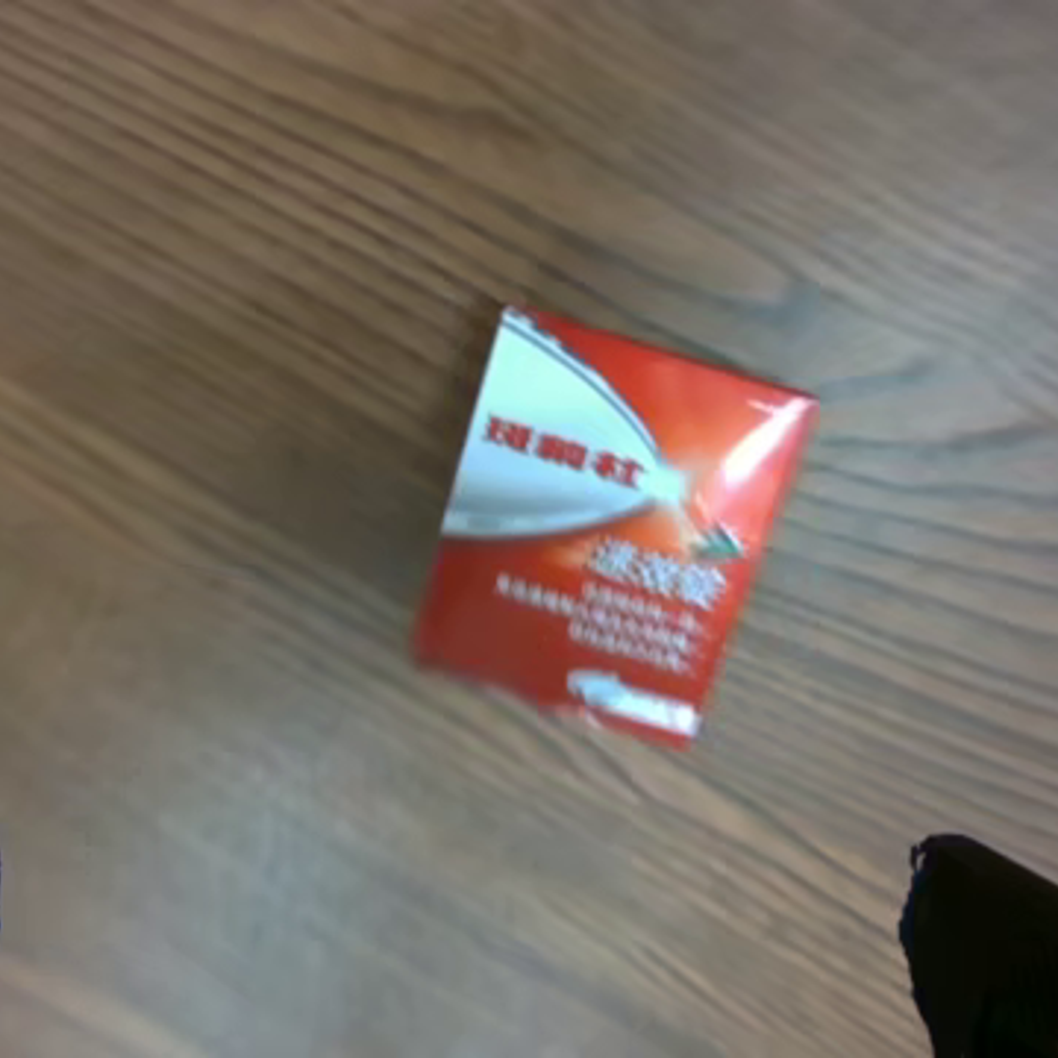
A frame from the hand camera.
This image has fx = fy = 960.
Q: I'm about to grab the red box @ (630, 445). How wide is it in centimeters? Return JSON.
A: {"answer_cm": 7.0}
